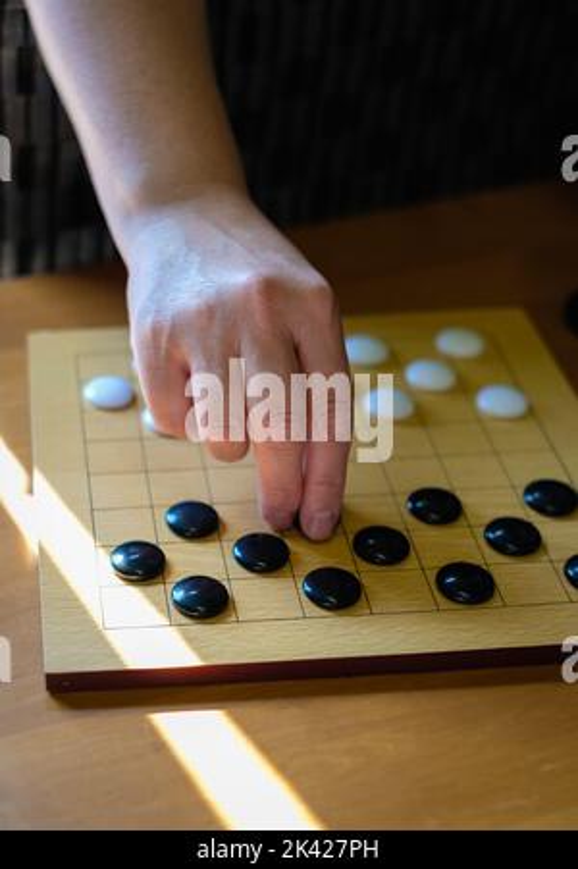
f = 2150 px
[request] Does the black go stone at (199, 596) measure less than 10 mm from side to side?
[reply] No
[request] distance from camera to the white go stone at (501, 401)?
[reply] 941 mm
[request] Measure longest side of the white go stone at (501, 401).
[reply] 23 mm
